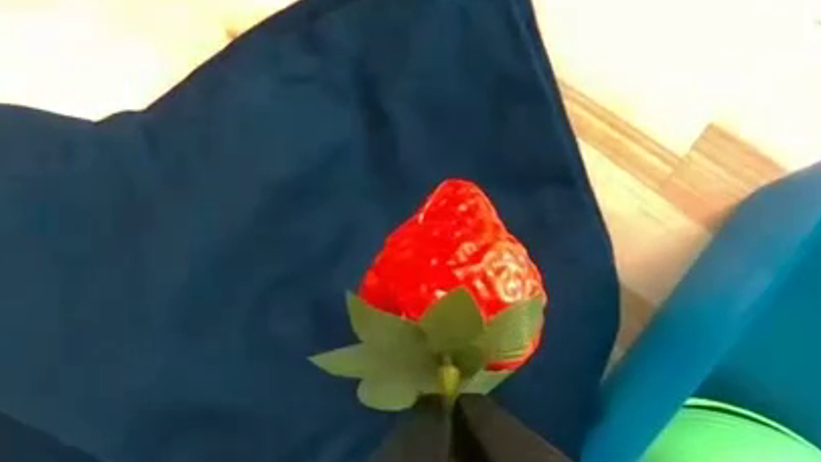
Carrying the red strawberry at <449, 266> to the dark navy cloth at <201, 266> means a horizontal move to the left in the frame.
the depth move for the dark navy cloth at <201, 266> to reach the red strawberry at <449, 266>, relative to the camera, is closer
